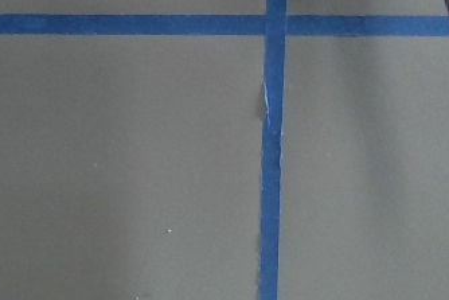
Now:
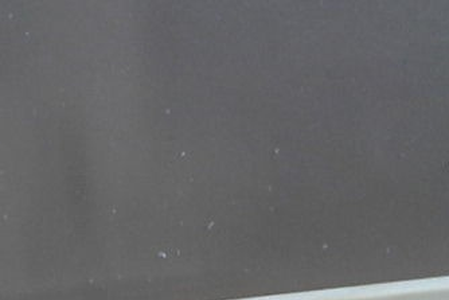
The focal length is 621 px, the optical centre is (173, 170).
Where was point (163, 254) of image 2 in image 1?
out of view
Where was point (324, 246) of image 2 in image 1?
out of view
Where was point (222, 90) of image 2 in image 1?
out of view
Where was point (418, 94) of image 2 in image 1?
out of view
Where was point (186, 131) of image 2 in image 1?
out of view
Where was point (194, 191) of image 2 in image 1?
out of view
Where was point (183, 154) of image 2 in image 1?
out of view
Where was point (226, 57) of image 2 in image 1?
out of view
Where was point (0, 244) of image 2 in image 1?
out of view
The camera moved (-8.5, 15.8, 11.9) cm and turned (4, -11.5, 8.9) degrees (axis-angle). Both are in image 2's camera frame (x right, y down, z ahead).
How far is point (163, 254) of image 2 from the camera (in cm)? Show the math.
Same point in image 1: out of view, so can't triangulate
Depth ≈ 23.3 cm
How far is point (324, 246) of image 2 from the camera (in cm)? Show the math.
Same point in image 1: out of view, so can't triangulate
Depth ≈ 22.0 cm
